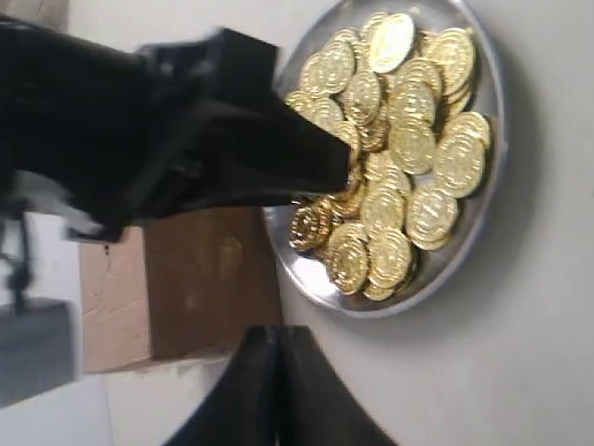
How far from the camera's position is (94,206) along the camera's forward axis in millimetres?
224

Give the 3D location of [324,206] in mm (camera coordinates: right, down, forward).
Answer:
(18, -11, 379)

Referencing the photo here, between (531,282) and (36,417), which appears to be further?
(36,417)

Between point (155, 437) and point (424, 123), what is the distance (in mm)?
448

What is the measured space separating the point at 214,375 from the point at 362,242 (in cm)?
22.7

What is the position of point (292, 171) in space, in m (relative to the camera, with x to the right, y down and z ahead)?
(-0.002, -0.023, 0.247)

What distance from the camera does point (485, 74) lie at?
0.287 m

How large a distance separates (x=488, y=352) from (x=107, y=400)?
550 mm

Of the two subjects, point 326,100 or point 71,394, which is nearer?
point 326,100

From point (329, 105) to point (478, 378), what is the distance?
191 millimetres

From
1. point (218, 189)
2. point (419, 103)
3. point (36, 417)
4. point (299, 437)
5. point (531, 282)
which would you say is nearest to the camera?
point (299, 437)

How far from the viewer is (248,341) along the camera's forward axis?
106 millimetres

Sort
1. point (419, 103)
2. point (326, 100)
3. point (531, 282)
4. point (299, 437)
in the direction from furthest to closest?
1. point (326, 100)
2. point (419, 103)
3. point (531, 282)
4. point (299, 437)

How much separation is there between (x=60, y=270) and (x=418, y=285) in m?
0.584

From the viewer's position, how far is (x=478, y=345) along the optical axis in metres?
0.294

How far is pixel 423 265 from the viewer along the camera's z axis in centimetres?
31.6

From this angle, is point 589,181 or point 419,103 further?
point 419,103

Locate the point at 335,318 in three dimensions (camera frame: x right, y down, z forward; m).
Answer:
(0.026, 0.063, 0.378)

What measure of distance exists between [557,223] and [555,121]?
0.047 meters

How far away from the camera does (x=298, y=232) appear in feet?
1.295

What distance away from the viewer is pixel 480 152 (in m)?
0.283

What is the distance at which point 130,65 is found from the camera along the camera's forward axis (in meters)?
0.211

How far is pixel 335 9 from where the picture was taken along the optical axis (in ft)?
1.202
